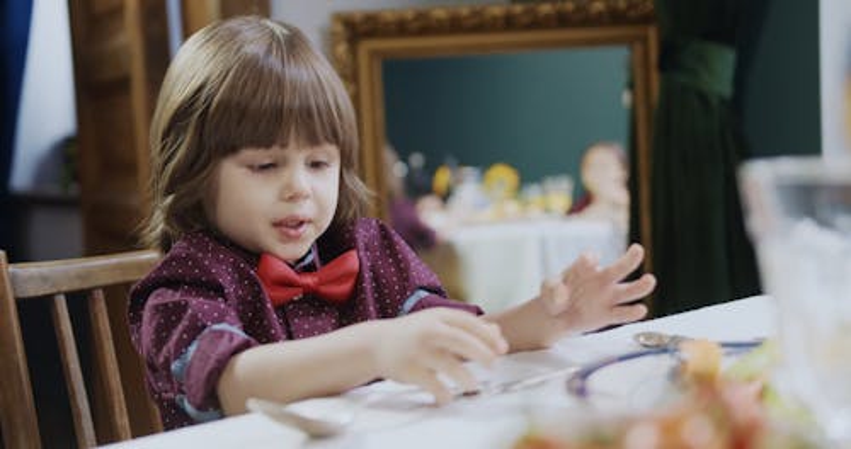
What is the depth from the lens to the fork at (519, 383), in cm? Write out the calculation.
Opposite edges: (459, 395), (576, 371)
True span across the view ≈ 9.2 cm
Apparent span = sqrt((576 - 459)^2 + (395 - 371)^2) = 119 px
Focal length ≈ 990 px
Depth = focal length * true span / apparent span = 990 * 9.2 / 119 = 76.5 cm
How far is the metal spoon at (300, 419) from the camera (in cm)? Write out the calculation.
Opposite edges: (246, 402), (340, 433)
True span across the view ≈ 6.4 cm
Apparent span = sqrt((340 - 246)^2 + (433 - 402)^2) = 99 px
Depth = focal length * true span / apparent span = 990 * 6.4 / 99 = 64.0 cm
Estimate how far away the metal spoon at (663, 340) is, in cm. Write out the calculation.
Opposite edges: (634, 337), (692, 339)
True span across the view ≈ 5.1 cm
Apparent span = sqrt((692 - 634)^2 + (339 - 337)^2) = 58 px
Depth = focal length * true span / apparent span = 990 * 5.1 / 58 = 87.1 cm
